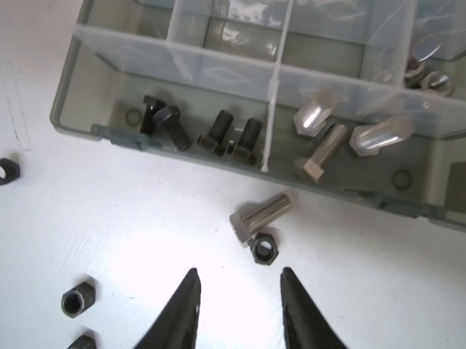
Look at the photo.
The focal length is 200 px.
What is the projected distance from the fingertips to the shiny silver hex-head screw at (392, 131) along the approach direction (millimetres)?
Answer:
64 mm
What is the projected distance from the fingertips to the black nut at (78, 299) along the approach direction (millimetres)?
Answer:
42 mm
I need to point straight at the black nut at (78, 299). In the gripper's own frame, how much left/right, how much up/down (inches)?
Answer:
left 5.3 in, down 3.2 in
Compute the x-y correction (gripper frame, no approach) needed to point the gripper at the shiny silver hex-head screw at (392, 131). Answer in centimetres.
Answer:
right 9.9 cm, up 4.9 cm
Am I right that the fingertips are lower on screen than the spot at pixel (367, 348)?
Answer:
no
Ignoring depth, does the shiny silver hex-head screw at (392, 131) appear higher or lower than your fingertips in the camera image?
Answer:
higher
